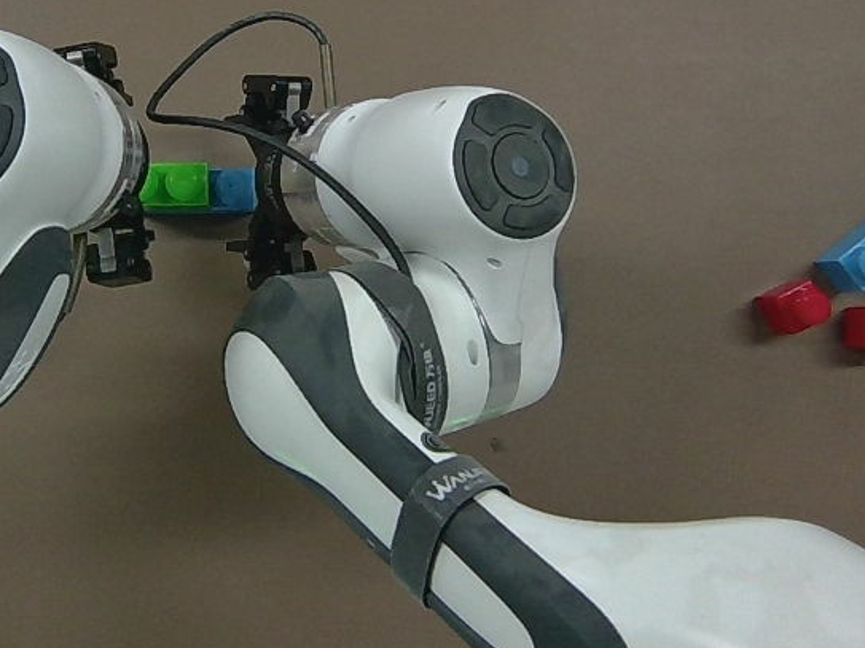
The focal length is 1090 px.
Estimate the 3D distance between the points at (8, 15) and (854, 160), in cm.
67.7
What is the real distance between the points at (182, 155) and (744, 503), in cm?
50.7
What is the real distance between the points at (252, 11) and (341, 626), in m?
0.478
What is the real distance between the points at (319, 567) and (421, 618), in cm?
8.4
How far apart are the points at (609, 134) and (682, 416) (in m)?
0.225
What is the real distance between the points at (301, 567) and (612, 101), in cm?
43.4
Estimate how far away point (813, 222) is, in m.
0.851
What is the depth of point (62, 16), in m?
0.876
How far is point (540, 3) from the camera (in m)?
0.877
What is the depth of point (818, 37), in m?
0.873
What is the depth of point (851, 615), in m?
0.377
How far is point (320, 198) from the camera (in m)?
0.611
